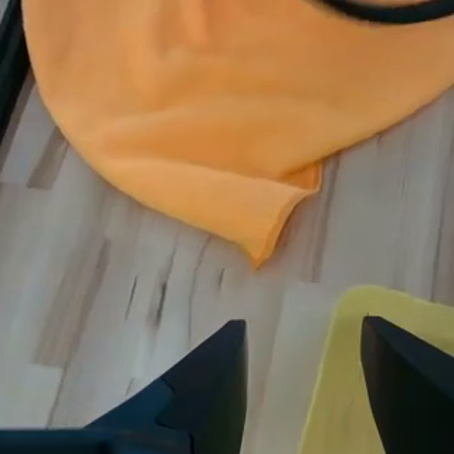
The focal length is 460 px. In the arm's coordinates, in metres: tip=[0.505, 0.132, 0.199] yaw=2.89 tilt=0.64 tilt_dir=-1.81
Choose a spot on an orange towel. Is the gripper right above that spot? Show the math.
Orange towel: at (209, 91)
Spot straight below the gripper: (279, 376)
Gap right in the picture: about -0.049 m
Gap up in the picture: about 0.199 m
Picture right, in the arm's axes = (cos(yaw), sin(yaw)) = (cos(2.89), sin(2.89)) = (-0.969, 0.249)
Picture up, in the arm's axes = (-sin(yaw), cos(yaw)) = (-0.249, -0.969)
Move = gap right * picture right + gap up * picture up = -0.049 * (-0.969, 0.249) + 0.199 * (-0.249, -0.969) = (-0.002, -0.205) m
Target = tip + move = (0.505, 0.132) + (-0.002, -0.205) = (0.503, -0.073) m
Length of the move = sqrt((-0.002)^2 + (-0.205)^2) = 0.205 m
Lined up (within 0.02 m)? 0.205 >= 0.02, so no
